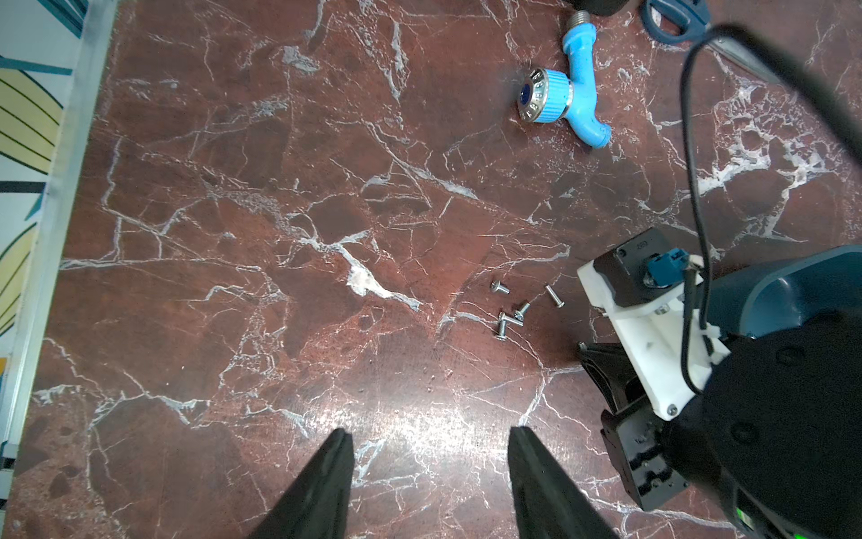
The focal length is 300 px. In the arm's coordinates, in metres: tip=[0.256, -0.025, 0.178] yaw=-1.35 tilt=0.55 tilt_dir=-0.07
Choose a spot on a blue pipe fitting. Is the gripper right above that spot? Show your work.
Blue pipe fitting: pixel (558, 96)
Going straight down, the gripper lands at: (398, 344)
Gap right in the image ≈ 0.128 m
Gap up in the image ≈ 0.190 m
Image right, in the arm's axes = (cos(yaw), sin(yaw)) = (cos(-1.35), sin(-1.35)) = (0.219, -0.976)
Image up, in the arm's axes = (-sin(yaw), cos(yaw)) = (0.976, 0.219)
Move = gap right · image right + gap up · image up = 0.128 · (0.219, -0.976) + 0.190 · (0.976, 0.219) = (0.213, -0.083) m
Goal = tip + move = (0.256, -0.025) + (0.213, -0.083) = (0.469, -0.108) m
Length of the move = √(0.213² + (-0.083)²) = 0.229 m
Lined up (within 0.02 m)? 0.229 ≥ 0.02, so no
